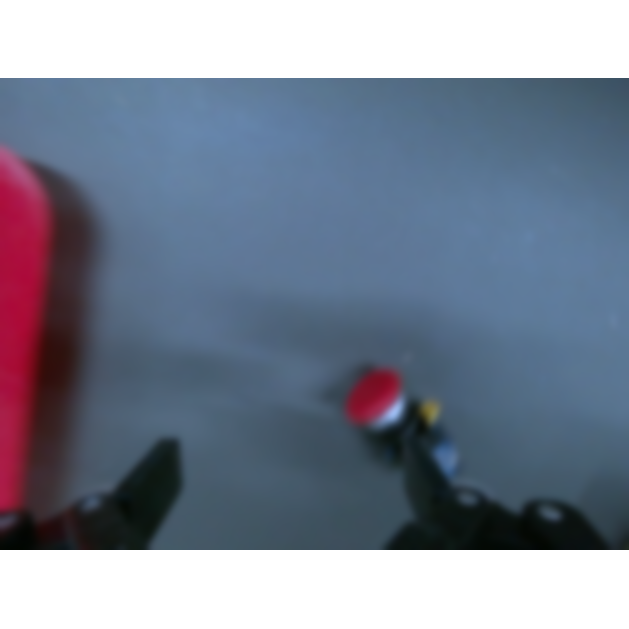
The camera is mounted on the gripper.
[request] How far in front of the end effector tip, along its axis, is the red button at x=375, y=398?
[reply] That'd be 2.2 inches.
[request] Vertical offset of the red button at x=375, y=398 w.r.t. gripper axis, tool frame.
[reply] Nudge it 0.5 inches up.
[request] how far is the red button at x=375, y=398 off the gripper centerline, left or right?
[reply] For the red button at x=375, y=398: 1.7 inches right.
